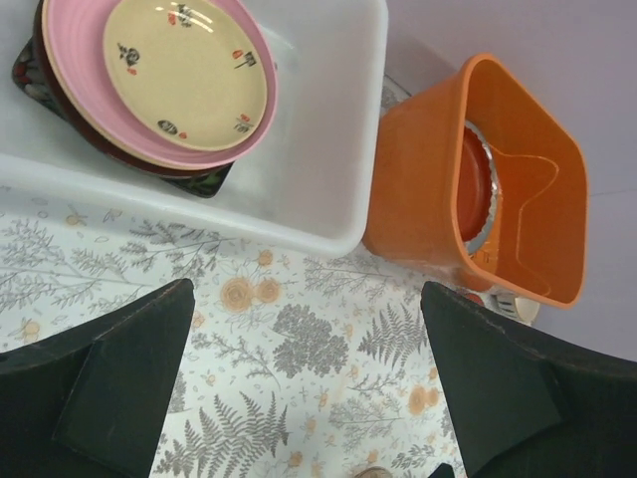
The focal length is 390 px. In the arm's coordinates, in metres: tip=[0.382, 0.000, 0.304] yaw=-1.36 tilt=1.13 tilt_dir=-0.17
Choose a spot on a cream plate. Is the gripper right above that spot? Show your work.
Cream plate: pixel (184, 67)
Where the gripper would land: (125, 287)
Gap right in the image ≈ 0.026 m
Gap up in the image ≈ 0.206 m
Image right, in the arm's axes = (cos(yaw), sin(yaw)) = (cos(-1.36), sin(-1.36)) = (0.209, -0.978)
Image up, in the arm's axes = (-sin(yaw), cos(yaw)) = (0.978, 0.209)
Move = gap right × image right + gap up × image up = 0.026 × (0.209, -0.978) + 0.206 × (0.978, 0.209) = (0.207, 0.018) m
Goal = tip + move = (0.382, 0.000) + (0.207, 0.018) = (0.589, 0.018) m
Length of the move = √(0.207² + 0.018²) = 0.208 m
Lined up (within 0.02 m)? 0.208 ≥ 0.02, so no
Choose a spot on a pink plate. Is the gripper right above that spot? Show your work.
Pink plate: pixel (74, 29)
Where the gripper would land: (125, 287)
Gap right in the image ≈ -0.065 m
Gap up in the image ≈ 0.202 m
Image right, in the arm's axes = (cos(yaw), sin(yaw)) = (cos(-1.36), sin(-1.36)) = (0.209, -0.978)
Image up, in the arm's axes = (-sin(yaw), cos(yaw)) = (0.978, 0.209)
Move = gap right × image right + gap up × image up = -0.065 × (0.209, -0.978) + 0.202 × (0.978, 0.209) = (0.184, 0.106) m
Goal = tip + move = (0.382, 0.000) + (0.184, 0.106) = (0.566, 0.106) m
Length of the move = √(0.184² + 0.106²) = 0.212 m
Lined up (within 0.02 m)? 0.212 ≥ 0.02, so no
